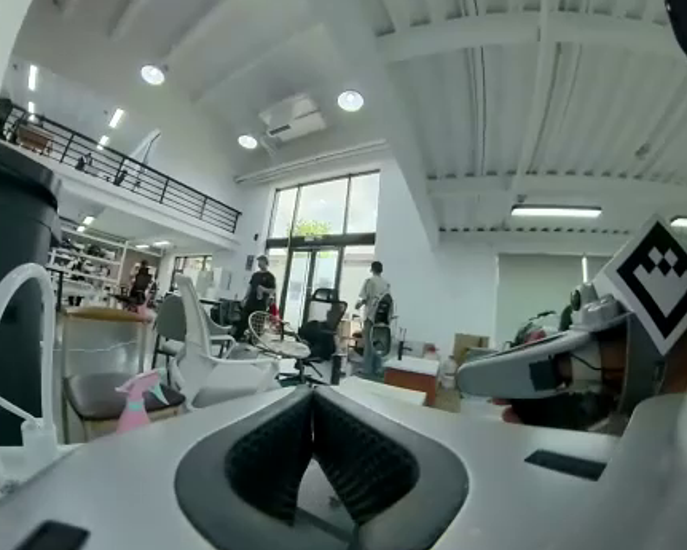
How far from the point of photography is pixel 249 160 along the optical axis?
6673 millimetres

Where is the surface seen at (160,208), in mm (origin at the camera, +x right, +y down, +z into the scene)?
(-4203, -1580, 4488)

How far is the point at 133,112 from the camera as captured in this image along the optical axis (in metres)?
3.400

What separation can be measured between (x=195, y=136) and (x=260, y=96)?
6.612ft

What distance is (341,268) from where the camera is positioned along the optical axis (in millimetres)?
5645

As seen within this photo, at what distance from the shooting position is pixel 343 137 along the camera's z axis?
532.8 cm

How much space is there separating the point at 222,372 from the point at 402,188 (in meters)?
5.176

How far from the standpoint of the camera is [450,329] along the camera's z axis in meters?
4.328

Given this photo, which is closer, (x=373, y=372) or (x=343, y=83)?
(x=373, y=372)

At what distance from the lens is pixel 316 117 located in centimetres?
483.1

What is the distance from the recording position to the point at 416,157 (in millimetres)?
2297

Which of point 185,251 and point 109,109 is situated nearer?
point 109,109

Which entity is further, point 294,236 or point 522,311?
point 294,236

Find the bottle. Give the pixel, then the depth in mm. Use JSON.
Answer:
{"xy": [136, 404], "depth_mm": 287}

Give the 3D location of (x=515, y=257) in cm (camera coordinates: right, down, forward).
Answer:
(330.0, -32.3, 419.6)

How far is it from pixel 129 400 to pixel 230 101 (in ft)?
21.611

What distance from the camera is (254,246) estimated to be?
248.92 inches

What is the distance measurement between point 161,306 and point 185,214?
505.1 centimetres
